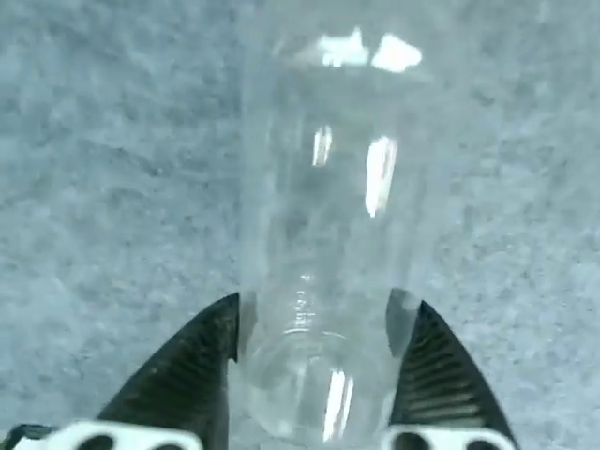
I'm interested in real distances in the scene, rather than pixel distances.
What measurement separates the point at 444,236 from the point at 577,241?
0.039 m

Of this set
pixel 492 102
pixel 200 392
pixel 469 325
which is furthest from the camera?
pixel 469 325

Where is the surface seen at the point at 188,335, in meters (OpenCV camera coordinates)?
(-0.029, 0.026, 0.100)

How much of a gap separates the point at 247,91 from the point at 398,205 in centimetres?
5.1

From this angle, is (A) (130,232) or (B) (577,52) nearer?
(B) (577,52)

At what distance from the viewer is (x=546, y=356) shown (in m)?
0.141

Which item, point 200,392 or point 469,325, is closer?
point 200,392

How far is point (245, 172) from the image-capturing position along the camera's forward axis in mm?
119

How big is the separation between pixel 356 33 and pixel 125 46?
0.190 ft

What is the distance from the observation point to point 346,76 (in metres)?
0.108

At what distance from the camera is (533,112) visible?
0.110 m

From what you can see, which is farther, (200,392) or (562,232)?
(562,232)

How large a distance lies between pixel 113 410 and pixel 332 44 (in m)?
0.092

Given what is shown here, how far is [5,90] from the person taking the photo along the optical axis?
0.367 ft

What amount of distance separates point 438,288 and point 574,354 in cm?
5.4

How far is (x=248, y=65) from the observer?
0.107 meters

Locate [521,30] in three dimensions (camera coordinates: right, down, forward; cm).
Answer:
(5.1, -4.7, 10.2)

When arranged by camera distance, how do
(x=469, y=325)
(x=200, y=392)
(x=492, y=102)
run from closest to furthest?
(x=200, y=392) < (x=492, y=102) < (x=469, y=325)

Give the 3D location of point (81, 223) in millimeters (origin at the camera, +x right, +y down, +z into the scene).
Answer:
(-69, -1, 127)

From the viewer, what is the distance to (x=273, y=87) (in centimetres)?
10.9

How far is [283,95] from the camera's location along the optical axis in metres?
0.110

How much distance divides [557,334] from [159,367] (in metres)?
0.122

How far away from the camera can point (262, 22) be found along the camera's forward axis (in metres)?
0.103
